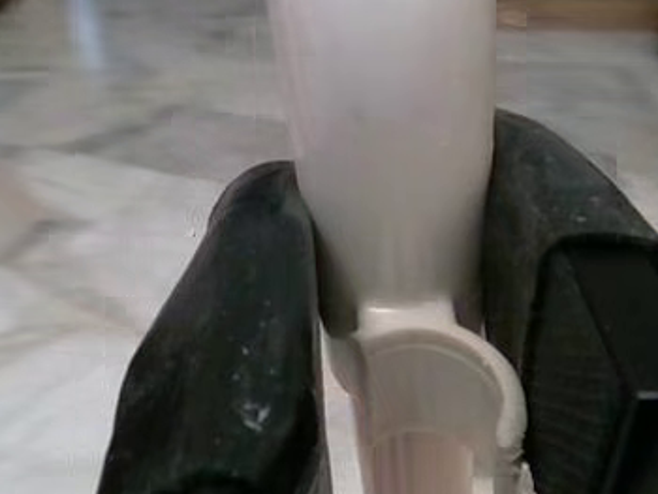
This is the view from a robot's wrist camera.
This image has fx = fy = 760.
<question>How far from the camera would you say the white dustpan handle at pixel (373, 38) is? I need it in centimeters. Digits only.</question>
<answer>6.7</answer>
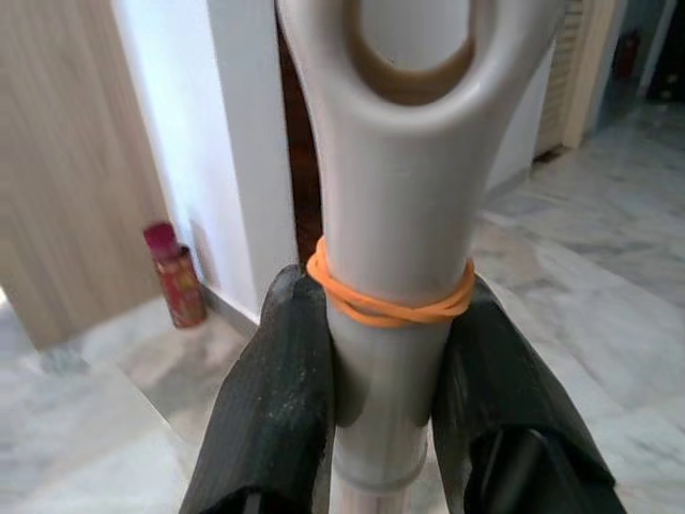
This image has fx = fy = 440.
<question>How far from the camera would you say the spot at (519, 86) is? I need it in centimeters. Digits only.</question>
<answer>7.9</answer>
